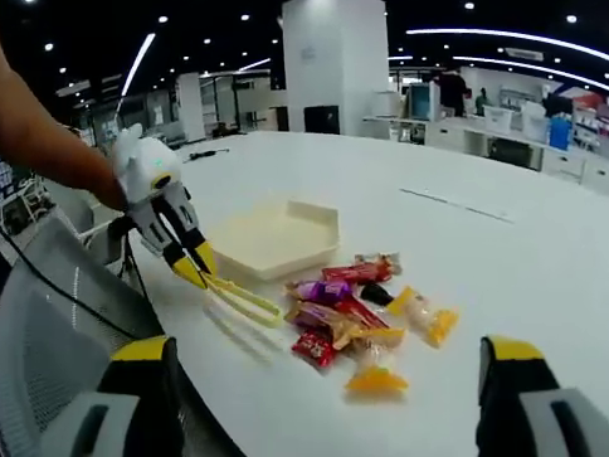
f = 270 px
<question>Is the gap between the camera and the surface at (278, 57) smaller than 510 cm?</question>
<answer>yes</answer>
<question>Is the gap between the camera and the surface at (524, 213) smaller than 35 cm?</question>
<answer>no</answer>
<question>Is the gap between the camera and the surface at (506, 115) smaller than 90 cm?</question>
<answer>no</answer>
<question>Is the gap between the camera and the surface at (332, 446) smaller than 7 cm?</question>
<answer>no</answer>
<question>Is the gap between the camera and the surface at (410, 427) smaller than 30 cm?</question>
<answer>yes</answer>
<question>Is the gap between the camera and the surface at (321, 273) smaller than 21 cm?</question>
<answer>no</answer>
